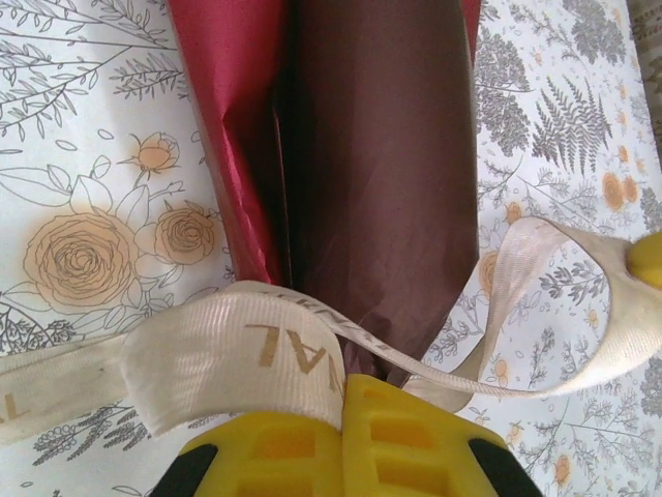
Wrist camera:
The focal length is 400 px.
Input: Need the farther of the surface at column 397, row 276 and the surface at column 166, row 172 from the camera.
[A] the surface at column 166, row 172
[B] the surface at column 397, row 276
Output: [A] the surface at column 166, row 172
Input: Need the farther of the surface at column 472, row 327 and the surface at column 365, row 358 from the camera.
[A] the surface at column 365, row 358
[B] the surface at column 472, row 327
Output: [B] the surface at column 472, row 327
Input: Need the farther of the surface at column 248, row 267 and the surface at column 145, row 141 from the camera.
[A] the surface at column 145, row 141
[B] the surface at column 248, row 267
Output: [A] the surface at column 145, row 141
